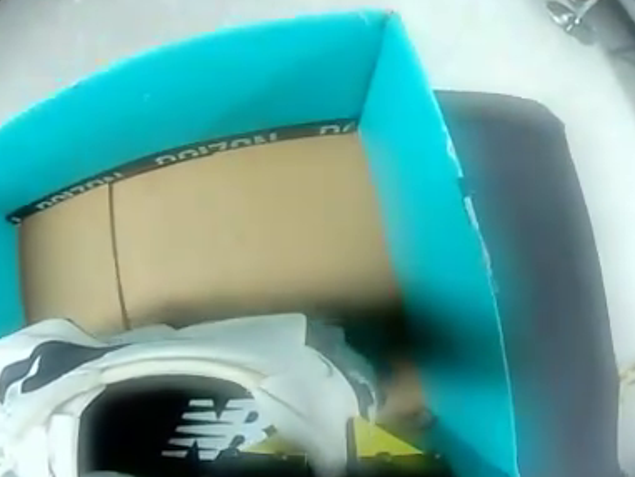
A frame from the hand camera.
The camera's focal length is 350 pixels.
**Tell me how far into the scene the spot at <142, 256> sits, measured from the camera. Answer in centimetres. A rough figure will do. Answer in JSON.**
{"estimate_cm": 30}

**Find the distance between the spot at <154, 272> and the camera. Answer in centimetres. A rough figure will do. Answer in JSON.**
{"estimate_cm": 30}

**Out of the spot at <130, 87> and the spot at <237, 316>, which is closer in? Answer in JSON.**
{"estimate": "spot at <130, 87>"}

**what depth is the spot at <145, 217> at
Answer in centimetres. A rough figure will do. Answer in JSON.**
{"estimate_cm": 30}

**What's the distance to the spot at <532, 309> from the camera position? Answer in centimetres. A rough figure will do. Answer in JSON.**
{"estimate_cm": 30}

